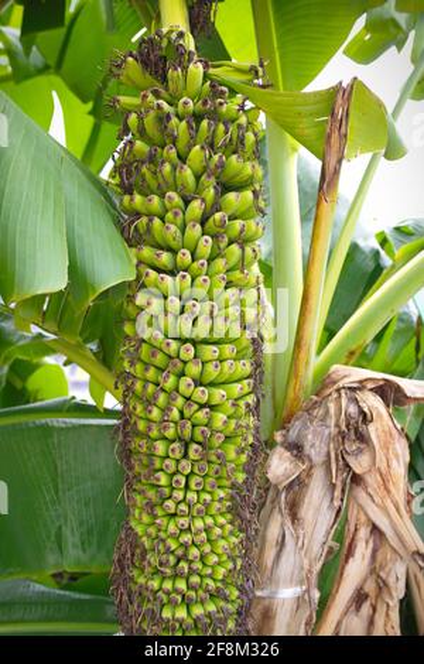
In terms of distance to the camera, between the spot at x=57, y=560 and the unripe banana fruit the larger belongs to the spot at x=57, y=560.
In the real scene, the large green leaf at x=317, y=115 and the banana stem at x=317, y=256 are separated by 32 cm, point to point.
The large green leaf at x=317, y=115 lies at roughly 226 cm from the camera.
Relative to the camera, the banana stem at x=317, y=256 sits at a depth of 245 cm.
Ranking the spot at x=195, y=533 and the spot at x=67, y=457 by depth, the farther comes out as the spot at x=67, y=457.
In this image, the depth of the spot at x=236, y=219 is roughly 225 cm.
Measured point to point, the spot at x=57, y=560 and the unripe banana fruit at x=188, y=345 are 90 cm apart.
